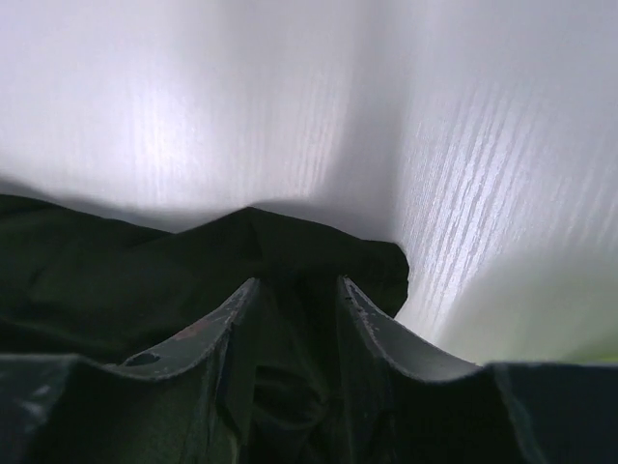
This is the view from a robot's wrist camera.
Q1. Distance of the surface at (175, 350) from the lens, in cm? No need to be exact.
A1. About 8 centimetres.

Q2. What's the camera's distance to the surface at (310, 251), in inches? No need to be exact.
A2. The camera is 7 inches from the surface at (310, 251).

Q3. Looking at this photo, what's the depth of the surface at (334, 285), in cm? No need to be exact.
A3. Roughly 18 centimetres from the viewpoint.

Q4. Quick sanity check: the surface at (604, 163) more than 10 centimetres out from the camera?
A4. Yep

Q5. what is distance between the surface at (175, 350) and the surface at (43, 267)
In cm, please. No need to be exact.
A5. Approximately 18 centimetres.

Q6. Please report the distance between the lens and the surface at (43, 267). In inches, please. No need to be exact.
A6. Roughly 8 inches from the viewpoint.

